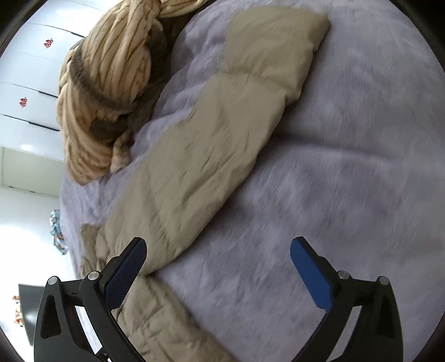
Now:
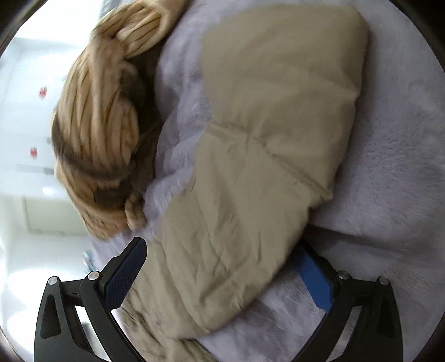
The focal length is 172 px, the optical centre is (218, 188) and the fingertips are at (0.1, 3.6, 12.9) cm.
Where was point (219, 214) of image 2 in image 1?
[215, 124]
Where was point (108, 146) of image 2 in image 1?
[122, 79]
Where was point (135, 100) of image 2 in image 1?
[154, 52]
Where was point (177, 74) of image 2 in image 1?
[199, 37]
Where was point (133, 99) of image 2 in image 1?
[152, 52]
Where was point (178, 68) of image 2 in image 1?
[202, 33]
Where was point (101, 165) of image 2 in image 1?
[109, 94]
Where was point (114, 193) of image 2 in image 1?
[110, 126]
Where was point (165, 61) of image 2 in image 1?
[192, 27]
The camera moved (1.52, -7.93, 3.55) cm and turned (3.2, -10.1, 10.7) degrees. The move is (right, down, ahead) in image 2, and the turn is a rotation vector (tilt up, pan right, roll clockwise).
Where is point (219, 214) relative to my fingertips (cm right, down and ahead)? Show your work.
In image 1: (215, 124)
Lens distortion: small
With the camera's turn undone = (215, 124) rotated by (-3.2, 10.1, -10.7) degrees = (234, 133)
Parallax in y = 133 − 214 = -81 px
Pixels from centre = 133 − 188 = -55 px
Depth = (focal length × move down − pixels from centre × move ahead) ÷ parallax = (172 × (-7.93) − (-55) × 3.55) ÷ (-81) = (-1363.96 − (-195.25)) ÷ (-81) = -1168.71 ÷ (-81) = 14.4 cm
Right of the camera = (x − centre x) × depth ÷ focal length = (219 − 218) × 14.4 ÷ 172 = 0.1 cm
Down from the camera = (y − centre y) × depth ÷ focal length = (214 − 188) × 14.4 ÷ 172 = 2.2 cm
From the fingertips = (right, down, depth) − fingertips = (0.1, 2.2, 14.4) − (0.1, 3.6, 12.9) = (0.0, -1.4, 1.5) cm
Would the fingertips close on that exact spot? no
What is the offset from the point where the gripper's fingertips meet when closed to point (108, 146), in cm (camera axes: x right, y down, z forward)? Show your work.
In image 1: (122, 79)
Lens distortion: too large to triangulate
Depth by eye ≈ 22.2 cm
Right of the camera ≈ -17.2 cm
Down from the camera ≈ -6.7 cm
From the fingertips = (right, down, depth) − fingertips = (-17.2, -6.7, 22.2) − (0.1, 3.6, 12.9) = (-17.3, -10.3, 9.3) cm
Would the fingertips close on that exact spot? no
